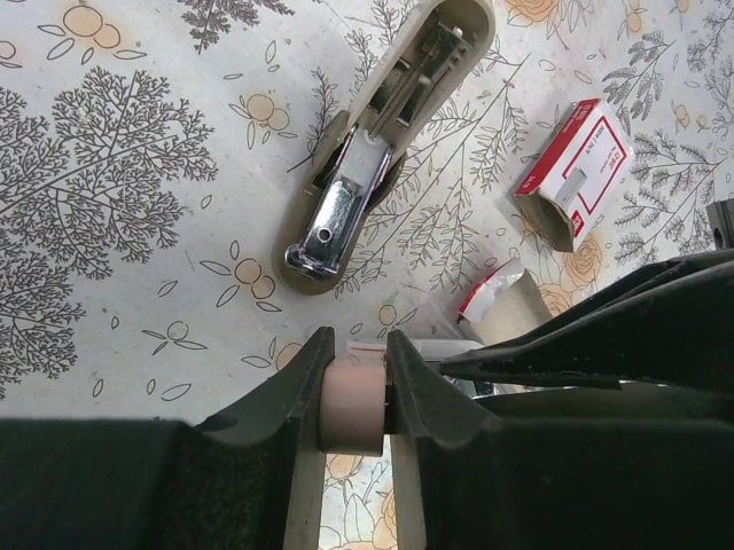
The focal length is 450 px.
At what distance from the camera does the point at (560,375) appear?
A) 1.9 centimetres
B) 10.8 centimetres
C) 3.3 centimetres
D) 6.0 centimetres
B) 10.8 centimetres
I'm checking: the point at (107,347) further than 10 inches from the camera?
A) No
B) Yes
A) No
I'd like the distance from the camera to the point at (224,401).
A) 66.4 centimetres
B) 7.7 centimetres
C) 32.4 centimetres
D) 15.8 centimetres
D) 15.8 centimetres
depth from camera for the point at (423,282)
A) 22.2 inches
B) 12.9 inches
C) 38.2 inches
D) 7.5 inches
D) 7.5 inches
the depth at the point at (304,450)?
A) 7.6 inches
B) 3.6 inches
B) 3.6 inches
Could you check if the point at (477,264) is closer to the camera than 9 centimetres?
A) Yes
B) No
B) No
